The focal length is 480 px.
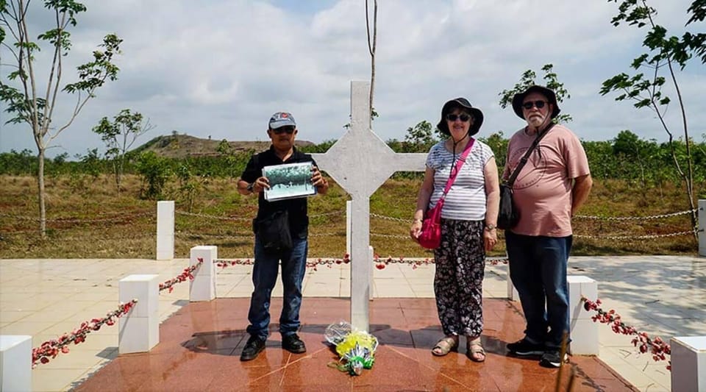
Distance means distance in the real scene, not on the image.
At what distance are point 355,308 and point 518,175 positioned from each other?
1.42m

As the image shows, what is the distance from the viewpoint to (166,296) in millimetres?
5188

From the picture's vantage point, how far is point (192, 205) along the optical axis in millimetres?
14719

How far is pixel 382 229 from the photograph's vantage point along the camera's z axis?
1139cm

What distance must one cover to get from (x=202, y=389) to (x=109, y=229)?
31.2 ft

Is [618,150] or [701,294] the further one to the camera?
[618,150]

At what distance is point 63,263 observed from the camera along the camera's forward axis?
722cm

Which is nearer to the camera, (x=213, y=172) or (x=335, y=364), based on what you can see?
(x=335, y=364)

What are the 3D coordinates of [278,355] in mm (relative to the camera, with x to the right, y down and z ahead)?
(-497, 1063, 3213)

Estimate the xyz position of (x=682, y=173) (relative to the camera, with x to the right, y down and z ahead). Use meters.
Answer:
(5.90, -0.40, 8.64)

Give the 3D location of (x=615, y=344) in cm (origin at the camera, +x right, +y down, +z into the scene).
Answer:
(198, 112, 362)

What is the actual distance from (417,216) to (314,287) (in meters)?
2.77

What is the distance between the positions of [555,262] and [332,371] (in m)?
1.54

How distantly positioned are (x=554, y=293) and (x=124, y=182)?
765 inches

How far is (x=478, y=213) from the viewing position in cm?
301

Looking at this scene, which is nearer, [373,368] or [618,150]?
[373,368]

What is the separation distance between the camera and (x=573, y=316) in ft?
10.7

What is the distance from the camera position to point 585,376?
2938 millimetres

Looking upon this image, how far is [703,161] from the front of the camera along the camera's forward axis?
12445 mm

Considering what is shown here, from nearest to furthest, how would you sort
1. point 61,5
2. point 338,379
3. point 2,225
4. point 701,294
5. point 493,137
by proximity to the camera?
1. point 338,379
2. point 701,294
3. point 61,5
4. point 2,225
5. point 493,137

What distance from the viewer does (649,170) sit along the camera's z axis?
19.1 m

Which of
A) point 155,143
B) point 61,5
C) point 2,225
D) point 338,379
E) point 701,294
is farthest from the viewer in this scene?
point 155,143

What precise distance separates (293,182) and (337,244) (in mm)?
6244
